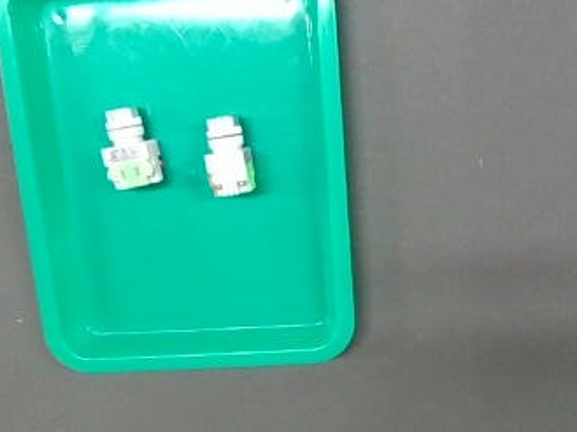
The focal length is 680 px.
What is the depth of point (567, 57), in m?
0.548
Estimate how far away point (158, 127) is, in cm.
56.2
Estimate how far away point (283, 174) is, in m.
0.569
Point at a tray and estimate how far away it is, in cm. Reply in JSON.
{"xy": [158, 276], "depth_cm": 58.9}
